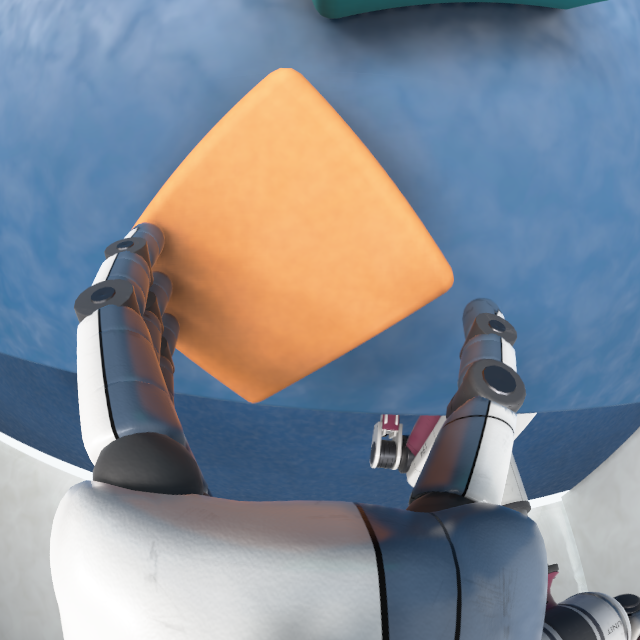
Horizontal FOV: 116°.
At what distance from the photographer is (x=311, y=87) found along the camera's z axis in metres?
0.09

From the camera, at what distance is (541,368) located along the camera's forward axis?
0.29 metres

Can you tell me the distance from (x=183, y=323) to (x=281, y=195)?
3.21 inches

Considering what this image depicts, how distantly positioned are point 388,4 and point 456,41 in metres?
0.05

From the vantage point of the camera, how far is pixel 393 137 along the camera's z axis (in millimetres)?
171

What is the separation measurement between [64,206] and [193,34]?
6.75 inches

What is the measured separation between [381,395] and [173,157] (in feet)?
0.92

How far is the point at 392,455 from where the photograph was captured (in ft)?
2.83

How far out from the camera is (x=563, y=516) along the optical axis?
2659 millimetres

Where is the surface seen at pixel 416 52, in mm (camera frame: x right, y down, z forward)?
(58, -160, 136)

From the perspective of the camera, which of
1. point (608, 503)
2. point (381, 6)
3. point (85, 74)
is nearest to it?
point (381, 6)

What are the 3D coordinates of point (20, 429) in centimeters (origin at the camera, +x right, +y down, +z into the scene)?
(-318.7, 116.5, 214.2)

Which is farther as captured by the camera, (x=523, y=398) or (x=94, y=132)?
(x=94, y=132)

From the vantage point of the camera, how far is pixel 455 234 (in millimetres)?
208

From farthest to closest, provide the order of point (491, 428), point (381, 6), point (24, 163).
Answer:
point (24, 163) → point (381, 6) → point (491, 428)

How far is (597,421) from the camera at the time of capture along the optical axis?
1689mm

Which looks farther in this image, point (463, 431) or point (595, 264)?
point (595, 264)

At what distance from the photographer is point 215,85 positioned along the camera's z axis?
0.495 feet

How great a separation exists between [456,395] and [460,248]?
15.2 centimetres

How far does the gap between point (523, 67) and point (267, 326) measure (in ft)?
0.76

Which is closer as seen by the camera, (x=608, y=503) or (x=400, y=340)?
(x=400, y=340)

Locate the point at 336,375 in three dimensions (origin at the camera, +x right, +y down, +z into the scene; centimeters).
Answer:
(1.6, 5.2, 29.4)

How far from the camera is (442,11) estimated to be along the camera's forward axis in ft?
0.38
